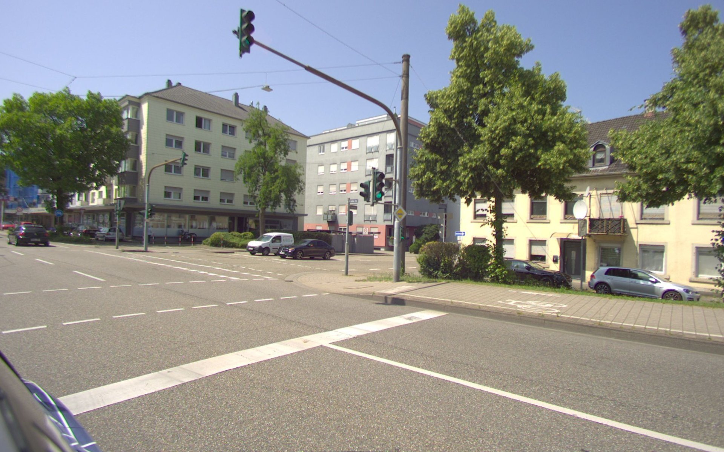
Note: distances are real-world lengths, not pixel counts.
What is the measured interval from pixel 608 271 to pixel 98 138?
153 ft

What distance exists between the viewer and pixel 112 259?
19.1 m

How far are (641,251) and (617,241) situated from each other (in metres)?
1.21

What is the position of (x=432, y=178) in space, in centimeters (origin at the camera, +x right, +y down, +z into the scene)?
(319, -187, 1574)

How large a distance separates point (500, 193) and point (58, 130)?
35.8 m

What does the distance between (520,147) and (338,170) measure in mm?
54036

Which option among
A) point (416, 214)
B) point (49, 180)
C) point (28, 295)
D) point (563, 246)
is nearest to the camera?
point (28, 295)

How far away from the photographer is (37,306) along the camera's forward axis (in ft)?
24.2

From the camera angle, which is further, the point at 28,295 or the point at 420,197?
the point at 420,197

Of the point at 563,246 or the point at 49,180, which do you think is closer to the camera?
the point at 563,246

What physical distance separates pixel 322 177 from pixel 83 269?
2218 inches

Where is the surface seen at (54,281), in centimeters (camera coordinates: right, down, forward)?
(-859, 159, 1072)

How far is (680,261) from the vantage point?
19.5 meters

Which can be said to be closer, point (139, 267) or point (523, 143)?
point (523, 143)

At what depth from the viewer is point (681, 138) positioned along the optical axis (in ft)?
37.1

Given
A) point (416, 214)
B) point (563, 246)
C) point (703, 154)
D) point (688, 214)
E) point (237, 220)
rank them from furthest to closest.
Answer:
point (416, 214) → point (237, 220) → point (563, 246) → point (688, 214) → point (703, 154)

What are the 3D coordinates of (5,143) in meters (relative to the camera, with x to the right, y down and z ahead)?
(-34.16, -7.67, 36.66)

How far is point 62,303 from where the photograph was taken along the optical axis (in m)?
7.69

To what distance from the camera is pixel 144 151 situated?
4057cm

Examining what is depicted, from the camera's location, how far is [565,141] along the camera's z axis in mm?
14448

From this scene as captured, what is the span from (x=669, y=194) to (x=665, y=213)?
1089 cm

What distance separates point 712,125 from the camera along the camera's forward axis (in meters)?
10.4

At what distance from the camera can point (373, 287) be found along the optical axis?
11.6 metres
